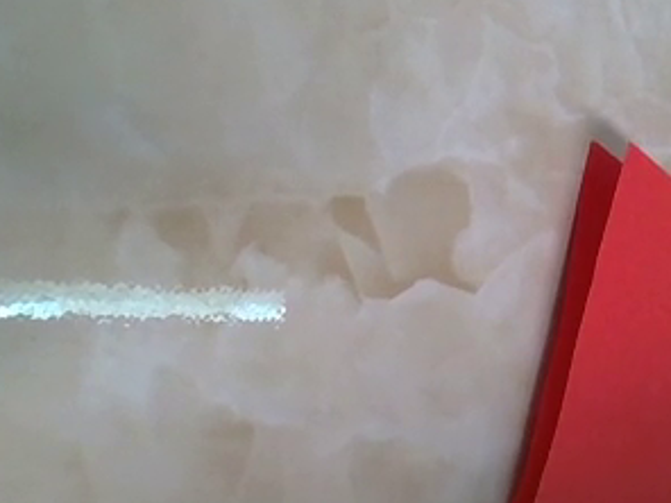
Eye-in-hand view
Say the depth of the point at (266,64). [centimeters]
16.3cm
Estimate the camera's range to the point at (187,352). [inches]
6.1in
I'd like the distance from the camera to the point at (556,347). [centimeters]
22.0cm
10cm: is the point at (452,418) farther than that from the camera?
yep
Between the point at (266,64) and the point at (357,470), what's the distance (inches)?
3.1in
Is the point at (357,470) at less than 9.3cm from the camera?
nope
